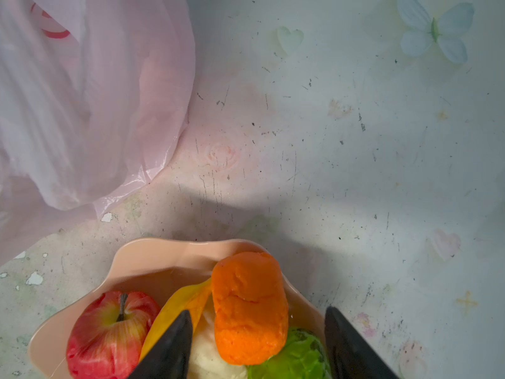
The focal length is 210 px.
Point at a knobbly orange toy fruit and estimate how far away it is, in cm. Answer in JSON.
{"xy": [249, 299], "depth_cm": 13.0}
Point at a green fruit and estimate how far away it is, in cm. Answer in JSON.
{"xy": [300, 362], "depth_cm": 14.0}
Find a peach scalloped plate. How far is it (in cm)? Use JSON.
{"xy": [155, 266], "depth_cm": 19.2}
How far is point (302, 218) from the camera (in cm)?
24.9
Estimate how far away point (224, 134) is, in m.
0.252
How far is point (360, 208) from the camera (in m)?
0.254
